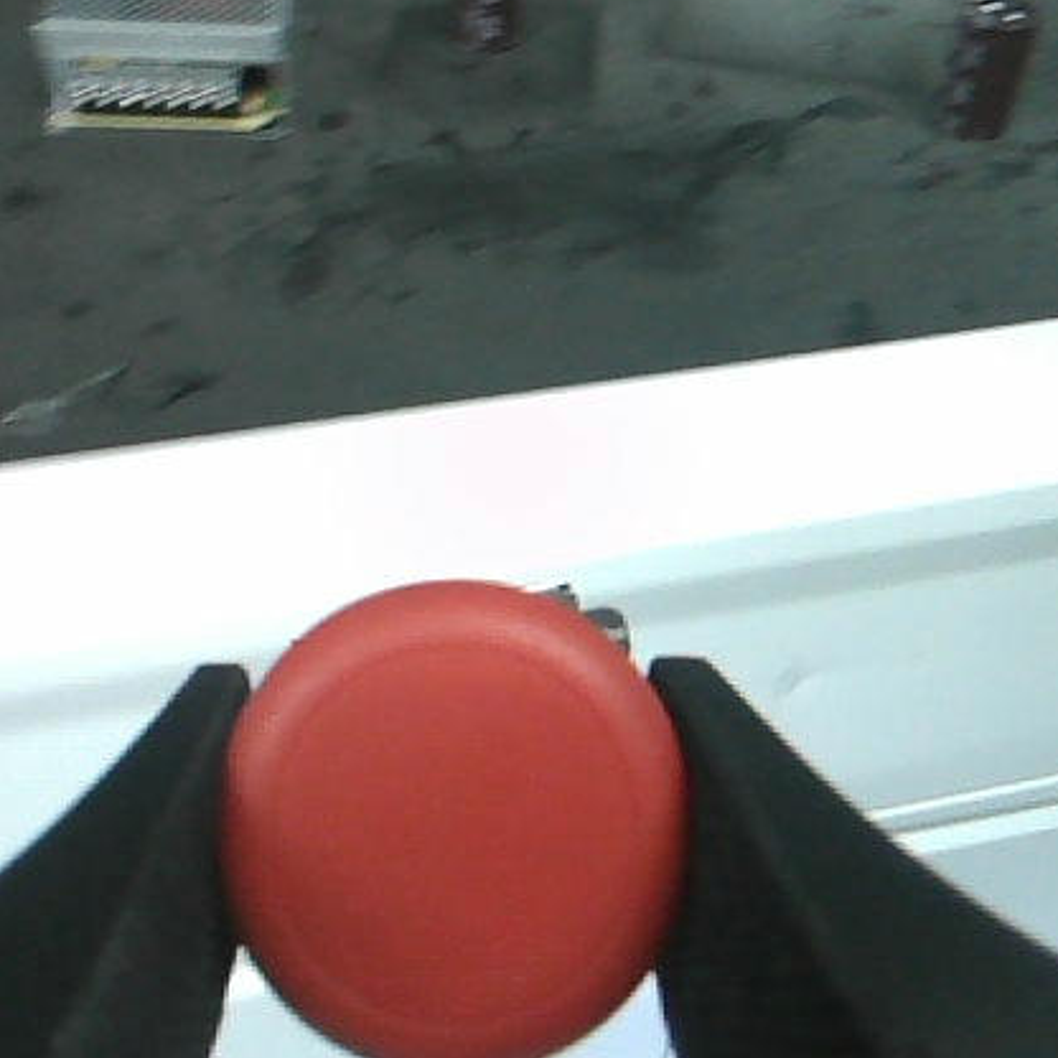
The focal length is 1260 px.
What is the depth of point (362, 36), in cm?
58.9
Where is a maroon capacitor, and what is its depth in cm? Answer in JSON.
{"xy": [990, 54], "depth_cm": 50.0}
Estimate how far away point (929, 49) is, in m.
0.58
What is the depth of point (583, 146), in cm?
51.9
